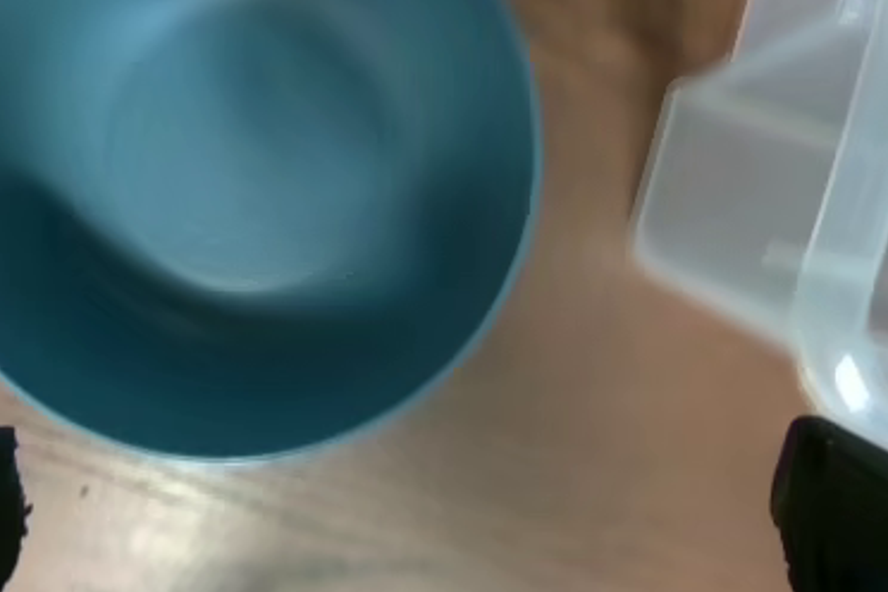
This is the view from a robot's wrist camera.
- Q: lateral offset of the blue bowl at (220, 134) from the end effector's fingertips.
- 2.2 inches to the left
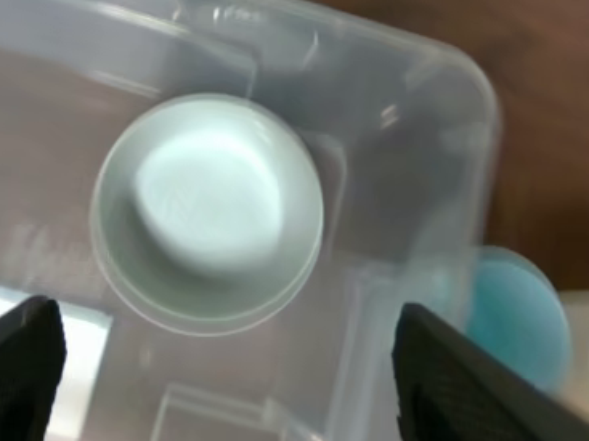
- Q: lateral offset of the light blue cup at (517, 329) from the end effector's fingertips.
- 5.8 inches to the right
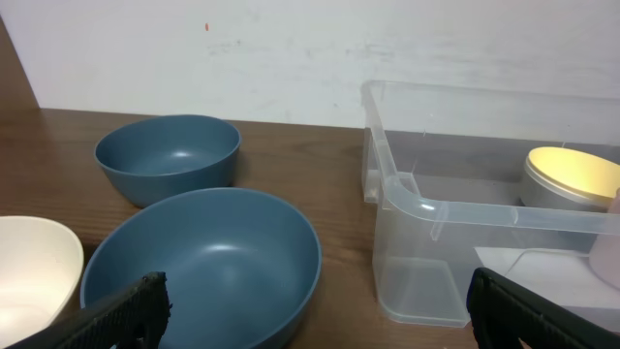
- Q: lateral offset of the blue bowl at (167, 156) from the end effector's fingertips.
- 8.4 inches to the left
